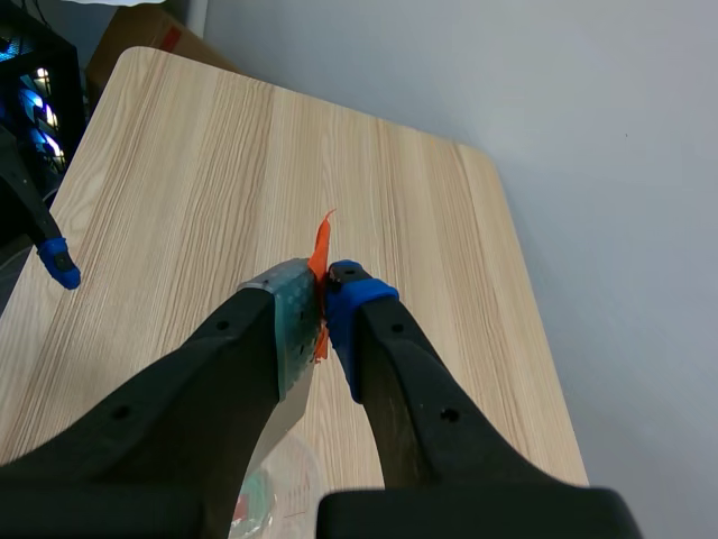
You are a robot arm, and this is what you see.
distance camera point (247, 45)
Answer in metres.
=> Roughly 0.91 m from the viewpoint.
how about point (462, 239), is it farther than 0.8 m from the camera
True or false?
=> false
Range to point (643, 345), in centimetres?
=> I'd estimate 83 cm.
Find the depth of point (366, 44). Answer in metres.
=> Roughly 0.77 m from the viewpoint.
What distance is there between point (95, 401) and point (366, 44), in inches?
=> Roughly 27 in.
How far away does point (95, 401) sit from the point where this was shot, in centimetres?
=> 35 cm.
